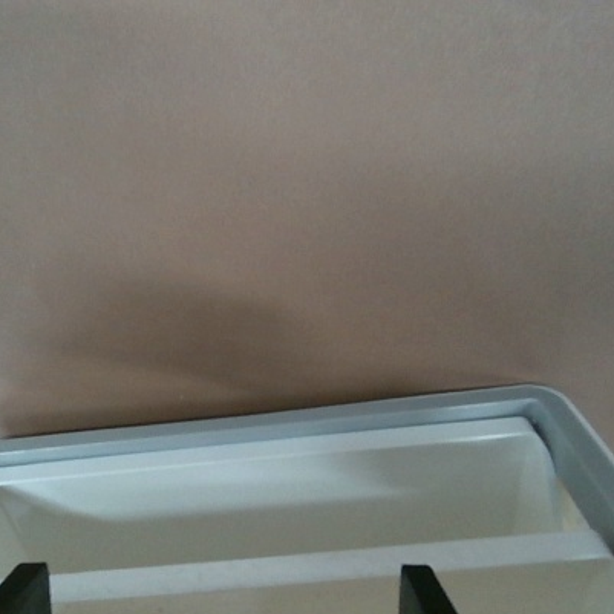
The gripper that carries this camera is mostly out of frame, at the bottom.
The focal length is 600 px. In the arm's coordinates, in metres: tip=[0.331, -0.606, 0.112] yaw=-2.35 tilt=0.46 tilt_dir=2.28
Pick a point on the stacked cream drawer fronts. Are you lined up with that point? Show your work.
Stacked cream drawer fronts: at (259, 605)
Going straight down, the gripper lands at: (248, 369)
Error right in the picture ≈ 0.008 m
Error up in the picture ≈ -0.040 m
Picture right, in the arm's axes = (cos(yaw), sin(yaw)) = (cos(-2.35), sin(-2.35)) = (-0.703, -0.711)
Picture up, in the arm's axes = (-sin(yaw), cos(yaw)) = (0.711, -0.703)
Move = error right · picture right + error up · picture up = 0.008 · (-0.703, -0.711) + (-0.040) · (0.711, -0.703) = (-0.034, 0.022) m
Goal = tip + move = (0.331, -0.606) + (-0.034, 0.022) = (0.297, -0.584) m
Length of the move = √((-0.034)² + 0.022²) = 0.040 m
Lined up (within 0.02 m)? 0.040 ≥ 0.02, so no
